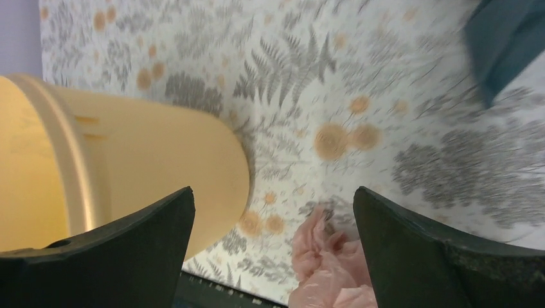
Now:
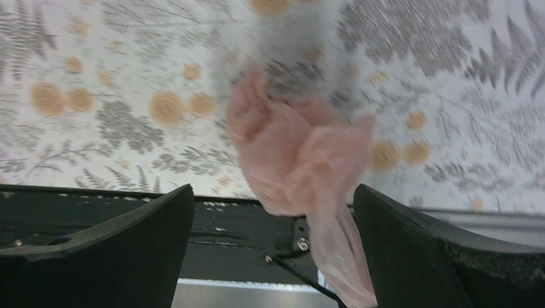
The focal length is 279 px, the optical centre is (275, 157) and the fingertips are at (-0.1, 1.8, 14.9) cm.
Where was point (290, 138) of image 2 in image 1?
[330, 290]
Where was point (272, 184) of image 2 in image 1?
out of view
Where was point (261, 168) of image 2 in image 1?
out of view
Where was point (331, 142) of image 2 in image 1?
[357, 303]
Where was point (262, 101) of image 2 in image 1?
[317, 245]
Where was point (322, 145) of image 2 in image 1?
[349, 304]
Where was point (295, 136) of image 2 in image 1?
[333, 289]
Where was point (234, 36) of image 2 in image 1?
[303, 174]
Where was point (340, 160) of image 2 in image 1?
out of view
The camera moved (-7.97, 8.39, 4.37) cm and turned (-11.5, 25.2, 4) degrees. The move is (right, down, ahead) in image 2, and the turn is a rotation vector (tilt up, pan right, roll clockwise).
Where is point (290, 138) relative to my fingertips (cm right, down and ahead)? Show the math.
Same point in image 1: (330, 290)
Lens distortion: small
Without the rotation = (330, 290) rotated by (11.5, -25.2, -4) degrees = (212, 227)
Shift in y = 227 − 138 = 89 px
Pixels from centre = 227 − 157 = 70 px
Depth = (focal length × move down − pixels from centre × move ahead) / shift = (279 × 8.39 − 70 × 4.37) / 89 = (2340.81 − 305.9) / 89 = 2034.91 / 89 = 22.9 cm
Right of the camera = (x − centre x) × depth / focal length = (290 − 275) × 22.9 / 279 = 1.2 cm
Down from the camera = (y − centre y) × depth / focal length = (138 − 157) × 22.9 / 279 = -1.6 cm
Offset = (right, down, depth) − fingertips = (1.2, -1.6, 22.9) − (-0.1, 1.8, 14.9) = (1.3, -3.4, 8.0) cm
Between the fingers? no
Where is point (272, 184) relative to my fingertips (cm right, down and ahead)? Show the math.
Same point in image 1: out of view, so can't triangulate
Depth by eye ≈ 21.9 cm
Right of the camera = (x − centre x) × depth / focal length = (272 − 275) × 21.9 / 279 = -0.2 cm
Down from the camera = (y − centre y) × depth / focal length = (184 − 157) × 21.9 / 279 = 2.1 cm
Offset = (right, down, depth) − fingertips = (-0.2, 2.1, 21.9) − (-0.1, 1.8, 14.9) = (-0.1, 0.3, 7.0) cm
Between the fingers? no
